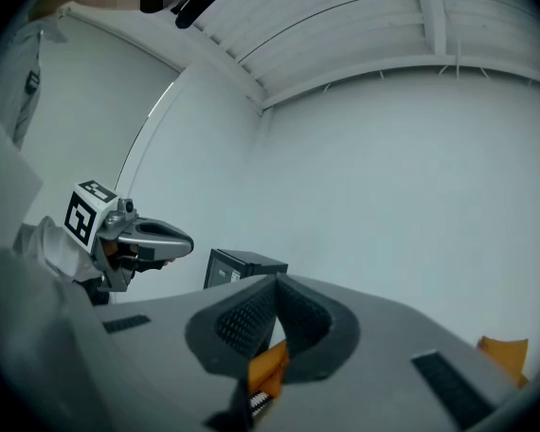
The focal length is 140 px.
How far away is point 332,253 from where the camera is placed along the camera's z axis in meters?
0.839

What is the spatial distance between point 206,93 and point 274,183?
1.101 meters

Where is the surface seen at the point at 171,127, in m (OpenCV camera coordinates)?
(-0.787, -0.685, 0.884)

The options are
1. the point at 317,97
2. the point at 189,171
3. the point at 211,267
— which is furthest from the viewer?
the point at 317,97

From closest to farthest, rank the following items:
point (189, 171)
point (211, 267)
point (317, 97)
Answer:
1. point (211, 267)
2. point (189, 171)
3. point (317, 97)

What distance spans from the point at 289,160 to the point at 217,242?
0.986 meters

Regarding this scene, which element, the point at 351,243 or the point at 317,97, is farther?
the point at 317,97

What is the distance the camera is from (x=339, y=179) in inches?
35.42

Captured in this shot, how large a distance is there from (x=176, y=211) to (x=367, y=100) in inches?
71.51

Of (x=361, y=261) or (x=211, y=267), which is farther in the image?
(x=211, y=267)

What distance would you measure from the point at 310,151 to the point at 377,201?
659 mm

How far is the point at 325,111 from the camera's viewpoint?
1.069 metres

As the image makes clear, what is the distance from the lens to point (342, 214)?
848 mm

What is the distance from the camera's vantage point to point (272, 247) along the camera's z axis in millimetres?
1110

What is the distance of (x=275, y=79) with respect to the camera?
3.993 feet

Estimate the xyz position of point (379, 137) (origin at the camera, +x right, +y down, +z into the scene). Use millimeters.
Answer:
(766, -533, 760)

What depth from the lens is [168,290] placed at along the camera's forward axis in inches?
37.87

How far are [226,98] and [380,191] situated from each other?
1615 millimetres

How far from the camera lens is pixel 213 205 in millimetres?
1229

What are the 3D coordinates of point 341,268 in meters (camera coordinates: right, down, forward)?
(0.423, 0.320, 0.783)

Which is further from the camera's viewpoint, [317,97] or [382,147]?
[317,97]

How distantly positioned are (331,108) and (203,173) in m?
1.301

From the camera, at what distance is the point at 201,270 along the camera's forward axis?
1.176m
